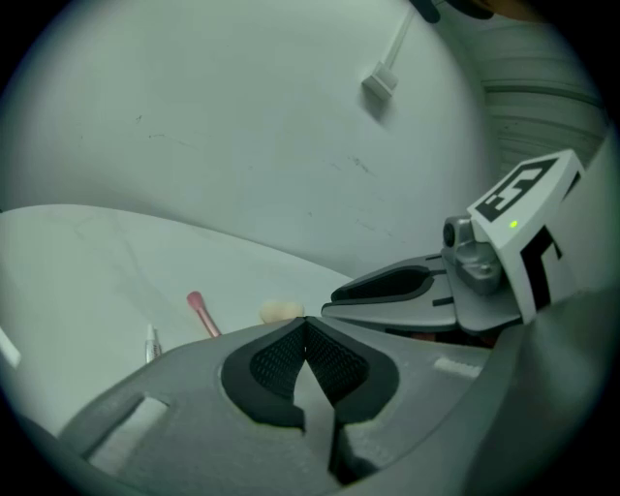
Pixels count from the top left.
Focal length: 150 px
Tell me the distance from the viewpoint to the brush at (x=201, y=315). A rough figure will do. Approximately 0.14 m.
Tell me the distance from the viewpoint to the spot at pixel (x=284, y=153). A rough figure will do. Approximately 0.31 m.
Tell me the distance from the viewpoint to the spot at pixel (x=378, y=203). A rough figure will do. Approximately 0.45 m.
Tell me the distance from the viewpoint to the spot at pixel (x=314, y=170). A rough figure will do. Approximately 0.35 m.
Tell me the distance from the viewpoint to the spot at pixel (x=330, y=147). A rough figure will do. Approximately 0.33 m.
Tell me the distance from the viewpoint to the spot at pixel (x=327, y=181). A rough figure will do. Approximately 0.37 m.
